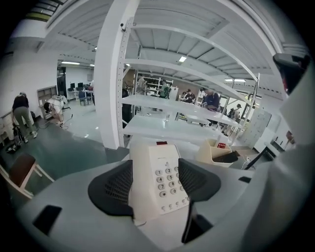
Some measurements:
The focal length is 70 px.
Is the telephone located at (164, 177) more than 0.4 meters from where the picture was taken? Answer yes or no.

no

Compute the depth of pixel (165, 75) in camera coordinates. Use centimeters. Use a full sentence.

From the viewpoint of this photo, pixel (165, 75) is 114.1 centimeters away.

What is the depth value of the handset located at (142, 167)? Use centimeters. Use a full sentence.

From where the picture was taken, the handset located at (142, 167) is about 17.5 centimeters away.

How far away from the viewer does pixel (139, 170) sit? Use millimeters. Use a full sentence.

The z-distance from the camera to pixel (139, 170) is 169 millimeters.

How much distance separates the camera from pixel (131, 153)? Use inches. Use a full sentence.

The camera is separated from pixel (131, 153) by 7.8 inches.

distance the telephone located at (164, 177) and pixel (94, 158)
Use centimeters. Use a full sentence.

The straight-line distance between the telephone located at (164, 177) and pixel (94, 158) is 111.7 centimeters.

